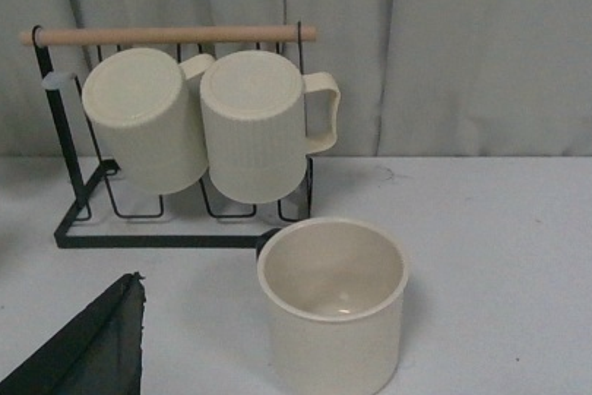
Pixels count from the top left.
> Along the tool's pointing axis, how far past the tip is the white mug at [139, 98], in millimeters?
About 305 mm along the axis.
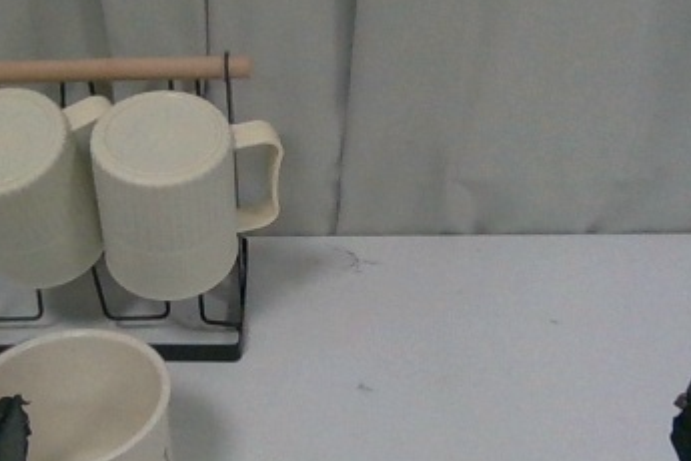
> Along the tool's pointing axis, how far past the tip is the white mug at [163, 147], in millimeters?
About 305 mm along the axis.
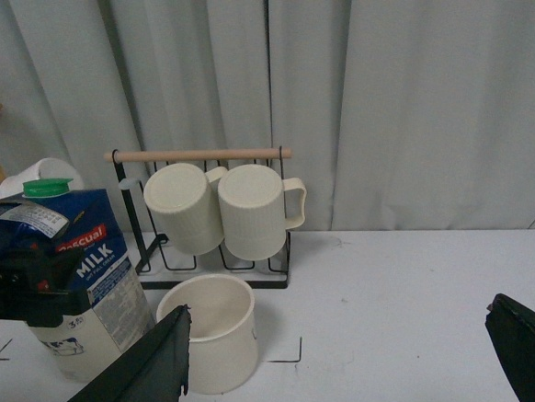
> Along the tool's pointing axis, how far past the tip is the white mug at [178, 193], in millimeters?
About 305 mm along the axis.
